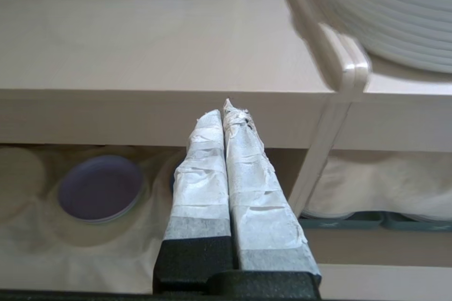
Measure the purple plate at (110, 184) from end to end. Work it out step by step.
Actual span ≈ 19.1 cm
Edge pixels: (60, 206), (140, 172)
Span in the image = √((140 − 60)² + (206 − 172)²) = 87 px
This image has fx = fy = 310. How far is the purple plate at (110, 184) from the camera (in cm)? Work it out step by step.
Distance = focal length × actual span / span in the image = 310 × 19.1 / 87 = 68.1 cm
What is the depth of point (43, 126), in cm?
37.9
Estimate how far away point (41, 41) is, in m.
0.399
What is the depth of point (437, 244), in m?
0.715
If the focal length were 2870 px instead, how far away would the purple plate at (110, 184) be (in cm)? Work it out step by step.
Distance = focal length × actual span / span in the image = 2870 × 19.1 / 87 = 630.1 cm
